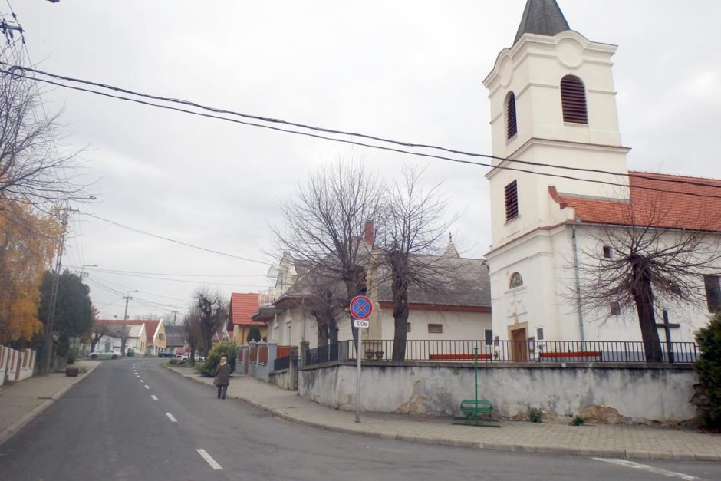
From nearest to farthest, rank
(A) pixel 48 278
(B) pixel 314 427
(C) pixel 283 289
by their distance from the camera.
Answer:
(B) pixel 314 427 → (C) pixel 283 289 → (A) pixel 48 278

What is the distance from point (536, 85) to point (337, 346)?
15.9 m

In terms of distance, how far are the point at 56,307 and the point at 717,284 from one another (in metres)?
42.3

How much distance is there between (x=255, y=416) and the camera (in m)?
16.7

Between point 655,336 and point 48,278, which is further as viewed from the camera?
point 48,278

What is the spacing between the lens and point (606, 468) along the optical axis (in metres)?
9.59

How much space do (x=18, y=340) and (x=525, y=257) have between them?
27215mm

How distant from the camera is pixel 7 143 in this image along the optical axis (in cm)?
1114

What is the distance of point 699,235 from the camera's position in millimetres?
17453

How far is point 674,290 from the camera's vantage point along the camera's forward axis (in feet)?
50.8

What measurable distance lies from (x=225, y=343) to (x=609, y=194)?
84.2 feet

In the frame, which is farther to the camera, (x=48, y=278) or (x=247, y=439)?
(x=48, y=278)

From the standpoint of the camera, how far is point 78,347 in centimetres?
6600

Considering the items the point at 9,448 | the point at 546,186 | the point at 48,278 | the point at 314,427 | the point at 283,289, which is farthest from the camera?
the point at 48,278

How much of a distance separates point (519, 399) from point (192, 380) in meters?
23.3

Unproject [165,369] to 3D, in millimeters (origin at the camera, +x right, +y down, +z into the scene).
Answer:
(-16363, 10802, 47750)

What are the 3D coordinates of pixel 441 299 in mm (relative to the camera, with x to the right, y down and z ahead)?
(2768, 2020, 19484)

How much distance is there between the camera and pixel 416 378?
16359 millimetres

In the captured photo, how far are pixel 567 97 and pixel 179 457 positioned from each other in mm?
24055

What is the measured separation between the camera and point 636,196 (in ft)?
86.0

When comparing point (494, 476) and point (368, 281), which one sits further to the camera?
point (368, 281)

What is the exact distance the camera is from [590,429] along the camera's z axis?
14.0 meters

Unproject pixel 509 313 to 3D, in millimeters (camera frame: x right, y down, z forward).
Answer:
(6858, 3350, 26188)
